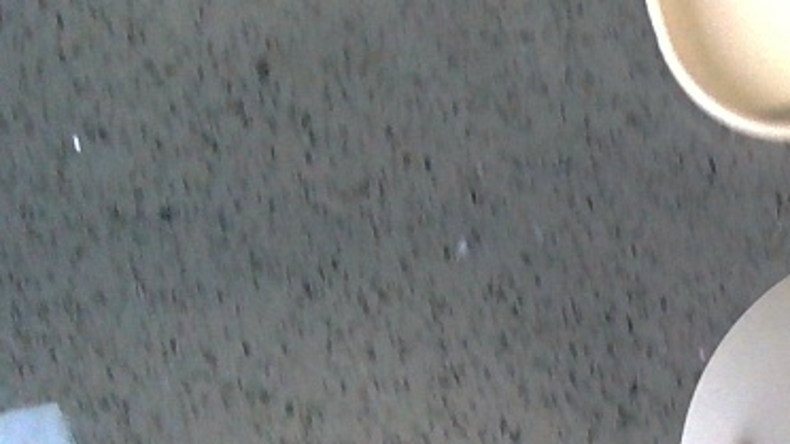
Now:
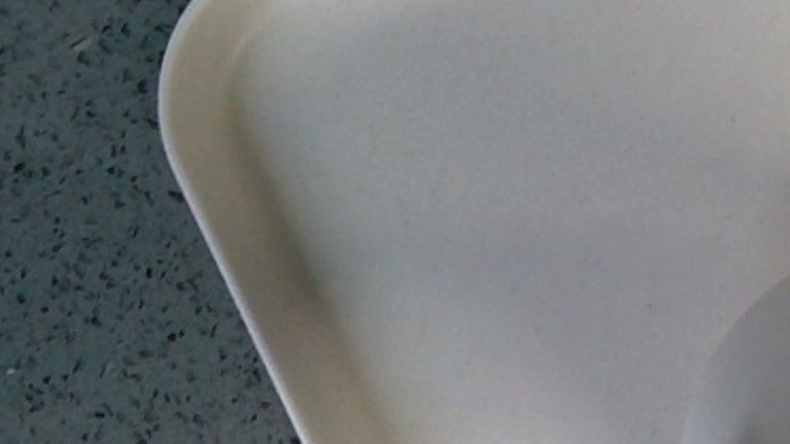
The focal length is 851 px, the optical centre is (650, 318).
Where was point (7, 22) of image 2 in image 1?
out of view
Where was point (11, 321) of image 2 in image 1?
out of view
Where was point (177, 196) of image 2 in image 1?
out of view
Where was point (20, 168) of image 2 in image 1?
out of view
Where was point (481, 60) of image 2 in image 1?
out of view
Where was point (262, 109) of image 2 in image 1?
out of view
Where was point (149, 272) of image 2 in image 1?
out of view
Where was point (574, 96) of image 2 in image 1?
out of view
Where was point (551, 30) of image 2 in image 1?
out of view
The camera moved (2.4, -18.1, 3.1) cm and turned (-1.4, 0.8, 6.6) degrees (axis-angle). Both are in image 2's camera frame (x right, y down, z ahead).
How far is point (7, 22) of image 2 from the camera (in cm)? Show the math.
Match in image 1: out of view, so can't triangulate
Depth by eye ~ 18.2 cm
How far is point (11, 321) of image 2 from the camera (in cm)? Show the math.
Match in image 1: out of view, so can't triangulate
Depth by eye ~ 18.1 cm
